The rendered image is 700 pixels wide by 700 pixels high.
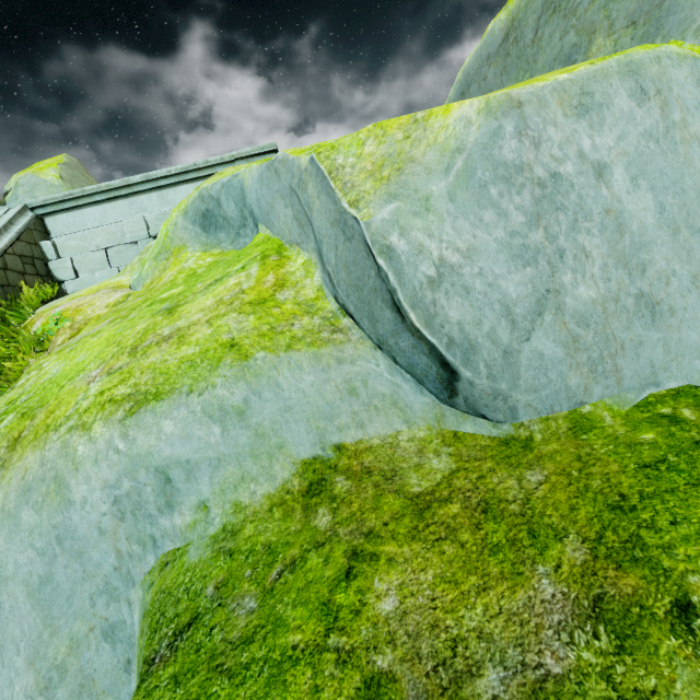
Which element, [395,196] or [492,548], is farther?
[395,196]

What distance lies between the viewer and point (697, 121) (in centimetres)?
182

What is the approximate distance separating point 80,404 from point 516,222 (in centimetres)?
268

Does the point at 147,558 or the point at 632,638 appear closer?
the point at 632,638

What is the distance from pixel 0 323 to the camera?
446 cm

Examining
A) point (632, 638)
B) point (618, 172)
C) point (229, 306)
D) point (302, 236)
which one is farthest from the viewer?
point (302, 236)

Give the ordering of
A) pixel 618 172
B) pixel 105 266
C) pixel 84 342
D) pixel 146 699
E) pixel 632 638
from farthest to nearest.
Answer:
1. pixel 105 266
2. pixel 84 342
3. pixel 618 172
4. pixel 146 699
5. pixel 632 638

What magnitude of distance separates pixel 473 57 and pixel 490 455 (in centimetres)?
533

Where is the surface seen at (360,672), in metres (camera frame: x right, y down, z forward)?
(0.03, 1.06, 1.15)

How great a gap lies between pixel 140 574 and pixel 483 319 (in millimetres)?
2164

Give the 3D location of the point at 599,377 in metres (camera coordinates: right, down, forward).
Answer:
(1.25, 0.14, 1.74)

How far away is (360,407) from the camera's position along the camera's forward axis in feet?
6.75

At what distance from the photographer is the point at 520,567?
4.16 ft

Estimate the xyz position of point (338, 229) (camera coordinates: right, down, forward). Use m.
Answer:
(-0.07, -0.71, 2.06)

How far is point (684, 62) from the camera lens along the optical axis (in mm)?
1836

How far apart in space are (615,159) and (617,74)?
45 centimetres

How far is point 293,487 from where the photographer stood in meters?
1.80

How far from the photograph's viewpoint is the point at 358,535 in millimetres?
1523

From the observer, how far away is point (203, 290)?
3.11m

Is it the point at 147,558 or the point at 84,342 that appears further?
the point at 84,342

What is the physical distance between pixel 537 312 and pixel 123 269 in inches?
294

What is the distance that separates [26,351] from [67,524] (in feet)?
12.1

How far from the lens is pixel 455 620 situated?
1195 millimetres
